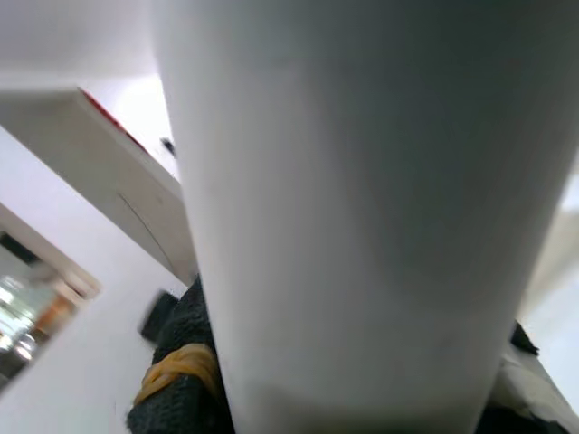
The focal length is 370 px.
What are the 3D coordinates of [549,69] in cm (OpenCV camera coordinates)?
(3.0, -1.6, 4.2)

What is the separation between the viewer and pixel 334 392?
0.06 meters

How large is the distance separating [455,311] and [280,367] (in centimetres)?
2.9

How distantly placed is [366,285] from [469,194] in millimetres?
18

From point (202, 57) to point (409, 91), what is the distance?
0.084 ft

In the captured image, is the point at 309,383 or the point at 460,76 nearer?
the point at 460,76

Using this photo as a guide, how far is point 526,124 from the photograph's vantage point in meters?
0.04

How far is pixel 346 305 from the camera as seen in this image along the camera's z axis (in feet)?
0.17

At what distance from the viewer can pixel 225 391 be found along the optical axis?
66 millimetres

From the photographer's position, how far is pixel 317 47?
1.61 inches

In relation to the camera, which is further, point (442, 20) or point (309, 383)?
point (309, 383)

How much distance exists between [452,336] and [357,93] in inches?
1.59

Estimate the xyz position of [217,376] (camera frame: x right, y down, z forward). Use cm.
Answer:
(-1.3, 3.0, 6.6)

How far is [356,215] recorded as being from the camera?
0.05 m

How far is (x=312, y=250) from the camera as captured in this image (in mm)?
51

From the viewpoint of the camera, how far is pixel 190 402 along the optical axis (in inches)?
2.45

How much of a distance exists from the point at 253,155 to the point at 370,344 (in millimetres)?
34

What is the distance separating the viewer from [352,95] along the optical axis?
0.138ft

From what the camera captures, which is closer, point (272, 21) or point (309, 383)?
point (272, 21)

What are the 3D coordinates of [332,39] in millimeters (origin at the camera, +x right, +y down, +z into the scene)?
(5, -19, 40)
